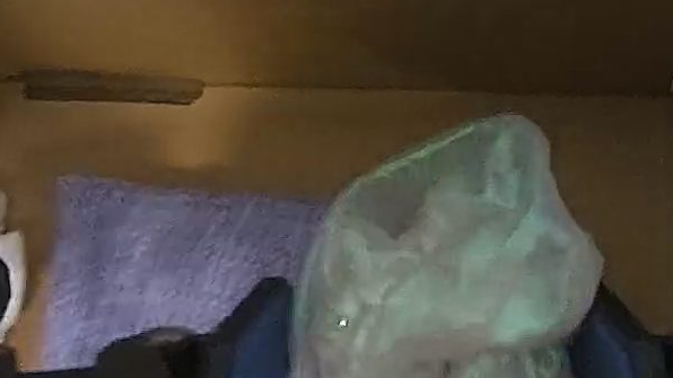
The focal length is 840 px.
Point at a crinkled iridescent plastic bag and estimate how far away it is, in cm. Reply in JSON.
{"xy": [446, 282], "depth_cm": 11.8}
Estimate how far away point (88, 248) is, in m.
0.187
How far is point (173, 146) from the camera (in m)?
0.216
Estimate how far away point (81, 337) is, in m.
0.177
